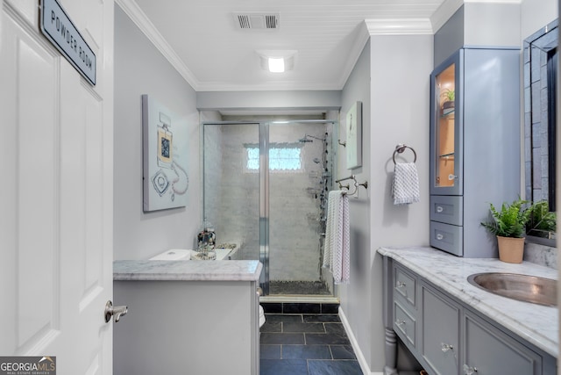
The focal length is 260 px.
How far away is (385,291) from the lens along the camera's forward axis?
1727 millimetres

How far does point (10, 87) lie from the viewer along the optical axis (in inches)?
17.5

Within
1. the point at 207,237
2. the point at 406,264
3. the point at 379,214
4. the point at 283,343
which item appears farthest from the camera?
the point at 207,237

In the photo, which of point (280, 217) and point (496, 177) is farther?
point (280, 217)

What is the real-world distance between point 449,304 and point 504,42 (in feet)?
5.00

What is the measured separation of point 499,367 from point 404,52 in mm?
1797

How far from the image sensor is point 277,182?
3.07 metres

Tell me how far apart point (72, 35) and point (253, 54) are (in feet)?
5.81

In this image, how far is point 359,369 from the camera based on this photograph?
1962mm

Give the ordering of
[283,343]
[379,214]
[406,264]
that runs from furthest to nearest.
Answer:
[283,343], [379,214], [406,264]

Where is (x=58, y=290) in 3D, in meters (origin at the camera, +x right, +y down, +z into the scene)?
(-0.49, 0.23, 0.58)

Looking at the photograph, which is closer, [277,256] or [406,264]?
[406,264]

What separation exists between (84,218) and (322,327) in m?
2.47

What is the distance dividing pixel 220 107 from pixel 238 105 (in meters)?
0.21

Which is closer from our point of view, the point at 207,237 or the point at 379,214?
the point at 379,214

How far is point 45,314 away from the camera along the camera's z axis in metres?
0.53

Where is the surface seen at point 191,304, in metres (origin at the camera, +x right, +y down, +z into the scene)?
(-0.44, 0.57, 1.28)

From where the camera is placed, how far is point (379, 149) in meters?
1.80

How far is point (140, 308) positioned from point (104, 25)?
121 centimetres

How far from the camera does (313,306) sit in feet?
9.31

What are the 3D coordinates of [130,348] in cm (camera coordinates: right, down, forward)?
(-75, 80, 129)

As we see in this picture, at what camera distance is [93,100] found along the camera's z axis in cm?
77

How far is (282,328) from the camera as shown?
2.55 meters
